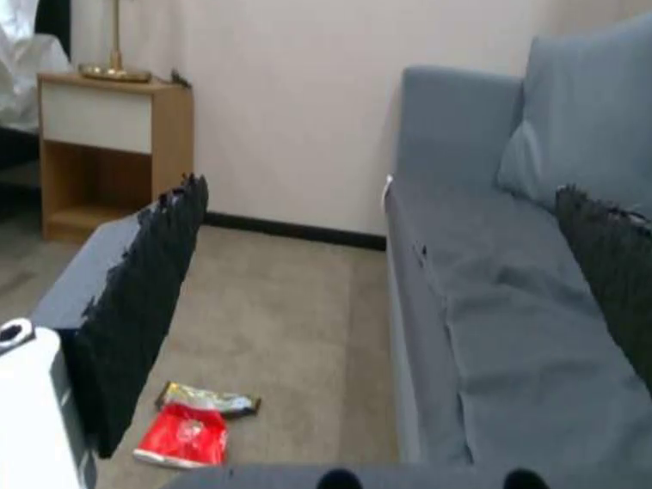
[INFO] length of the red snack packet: 0.151m
